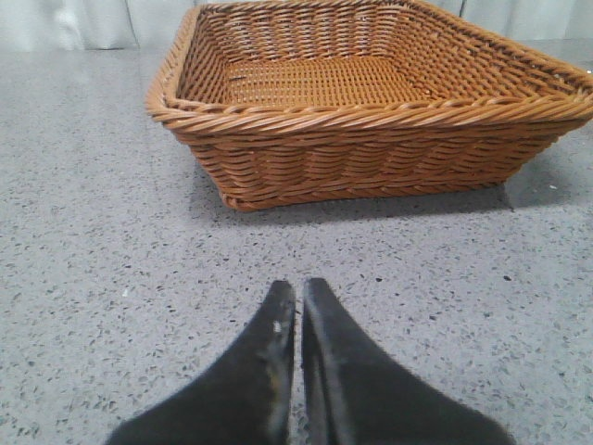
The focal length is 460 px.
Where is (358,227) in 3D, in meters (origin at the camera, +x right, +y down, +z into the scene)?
(0.033, 0.013, 0.247)

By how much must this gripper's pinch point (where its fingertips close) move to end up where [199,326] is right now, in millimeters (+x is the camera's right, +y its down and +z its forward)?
(-39, 17, 70)

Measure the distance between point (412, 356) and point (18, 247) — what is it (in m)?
0.20

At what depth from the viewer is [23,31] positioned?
1.882 ft

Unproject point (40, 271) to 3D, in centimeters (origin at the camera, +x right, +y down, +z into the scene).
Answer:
(-12.0, 3.2, 21.6)

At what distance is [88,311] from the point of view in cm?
19.3

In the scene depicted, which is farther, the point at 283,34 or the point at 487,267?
the point at 283,34

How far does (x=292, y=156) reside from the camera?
8.79 inches

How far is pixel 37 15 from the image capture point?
56.6 cm

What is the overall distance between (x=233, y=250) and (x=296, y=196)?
0.159 feet

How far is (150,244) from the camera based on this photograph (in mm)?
234

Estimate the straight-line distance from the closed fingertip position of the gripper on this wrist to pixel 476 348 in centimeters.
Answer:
9.6

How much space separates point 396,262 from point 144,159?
0.19 meters

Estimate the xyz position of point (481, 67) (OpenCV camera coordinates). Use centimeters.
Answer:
(13.6, -10.1, 34.1)

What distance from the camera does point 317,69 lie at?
47.2 cm

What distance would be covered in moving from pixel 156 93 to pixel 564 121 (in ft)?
0.66

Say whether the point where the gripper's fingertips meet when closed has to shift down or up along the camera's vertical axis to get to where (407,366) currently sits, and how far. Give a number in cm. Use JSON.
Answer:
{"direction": "down", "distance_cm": 2.7}

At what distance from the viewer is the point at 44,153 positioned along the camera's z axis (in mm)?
324

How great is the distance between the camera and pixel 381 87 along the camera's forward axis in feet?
1.39

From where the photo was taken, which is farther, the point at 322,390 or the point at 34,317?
the point at 34,317

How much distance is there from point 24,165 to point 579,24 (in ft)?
2.39

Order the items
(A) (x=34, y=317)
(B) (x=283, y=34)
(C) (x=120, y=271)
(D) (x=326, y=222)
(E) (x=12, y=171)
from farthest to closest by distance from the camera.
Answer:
(B) (x=283, y=34)
(E) (x=12, y=171)
(D) (x=326, y=222)
(C) (x=120, y=271)
(A) (x=34, y=317)

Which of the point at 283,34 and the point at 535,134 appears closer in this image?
the point at 535,134

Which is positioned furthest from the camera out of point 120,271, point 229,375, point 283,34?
point 283,34

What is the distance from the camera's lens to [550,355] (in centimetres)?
17.5

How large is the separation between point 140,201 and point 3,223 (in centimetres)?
7.1

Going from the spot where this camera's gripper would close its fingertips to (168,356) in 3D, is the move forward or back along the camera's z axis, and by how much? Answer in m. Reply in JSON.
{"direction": "forward", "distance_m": 0.058}
